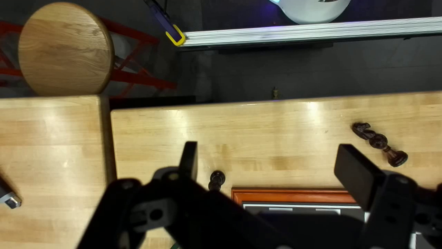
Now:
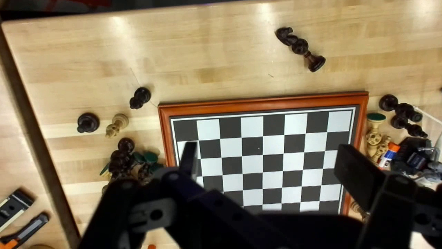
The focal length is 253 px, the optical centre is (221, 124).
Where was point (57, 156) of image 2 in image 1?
hidden
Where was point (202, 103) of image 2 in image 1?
[275, 190]
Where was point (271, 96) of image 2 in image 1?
hidden
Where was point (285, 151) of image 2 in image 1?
out of view
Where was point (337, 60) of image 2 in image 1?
[419, 155]
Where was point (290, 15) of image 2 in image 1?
[365, 111]
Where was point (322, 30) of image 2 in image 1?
[400, 126]
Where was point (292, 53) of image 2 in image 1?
[369, 147]
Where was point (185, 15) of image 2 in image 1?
[265, 109]
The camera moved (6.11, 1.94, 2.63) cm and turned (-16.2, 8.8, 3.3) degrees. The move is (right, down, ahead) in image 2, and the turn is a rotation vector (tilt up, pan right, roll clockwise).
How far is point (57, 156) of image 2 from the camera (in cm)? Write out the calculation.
In image 1: hidden, so can't triangulate
Estimated depth ≈ 49.4 cm
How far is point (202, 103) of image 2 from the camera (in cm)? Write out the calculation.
In image 1: (275, 190)
Lens distortion: small
Without the rotation = (275, 190) rotated by (16.2, -8.8, -3.3) degrees = (236, 114)
Shift in x = 236 − 202 = 34 px
Pixels from centre = 236 − 221 = 15 px
Depth = (focal length × move right − pixels from centre × move ahead) / shift = (253 × 6.11 − 15 × 2.63) / 34 = (1545.83 − 39.45) / 34 = 1506.38 / 34 = 44.3 cm
